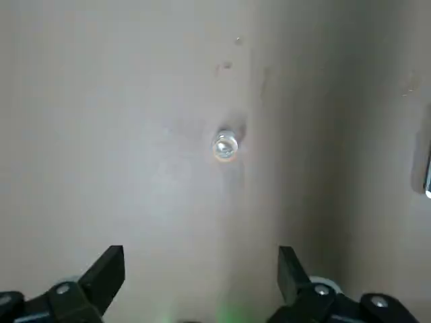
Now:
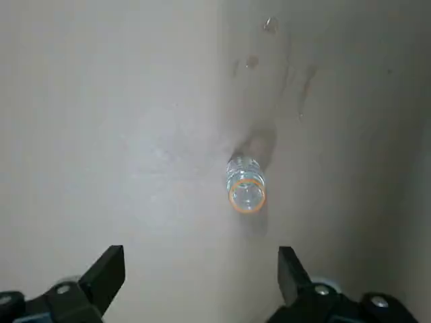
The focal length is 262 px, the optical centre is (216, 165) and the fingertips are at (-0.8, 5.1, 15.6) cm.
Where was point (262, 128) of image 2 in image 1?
[237, 111]
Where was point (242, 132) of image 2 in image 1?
[222, 115]
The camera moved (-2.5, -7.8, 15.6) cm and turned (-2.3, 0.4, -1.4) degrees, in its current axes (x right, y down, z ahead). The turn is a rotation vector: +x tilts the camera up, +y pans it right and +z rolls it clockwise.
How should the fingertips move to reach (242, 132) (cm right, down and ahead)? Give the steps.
Match in image 1: (222, 115)
Lens distortion: small
Corrected for the turn = (222, 115) rotated by (2.3, -0.4, 1.4) degrees = (222, 104)
Parallax in y = 104 − 132 = -28 px
Pixels from centre = 104 − 165 = -61 px
Depth = (focal length × move down − pixels from centre × move ahead) ÷ parallax = (262 × (-7.8) − (-61) × 15.6) ÷ (-28) = (-2043.6 − (-951.6)) ÷ (-28) = -1092 ÷ (-28) = 39.0 cm
Right of the camera = (x − centre x) × depth ÷ focal length = (242 − 216) × 39.0 ÷ 262 = 3.9 cm
Down from the camera = (y − centre y) × depth ÷ focal length = (132 − 165) × 39.0 ÷ 262 = -4.9 cm
From the fingertips = (right, down, depth) − fingertips = (3.9, -4.9, 39.0) − (-0.8, 5.1, 15.6) = (4.7, -10.0, 23.4) cm
Between the fingers? no
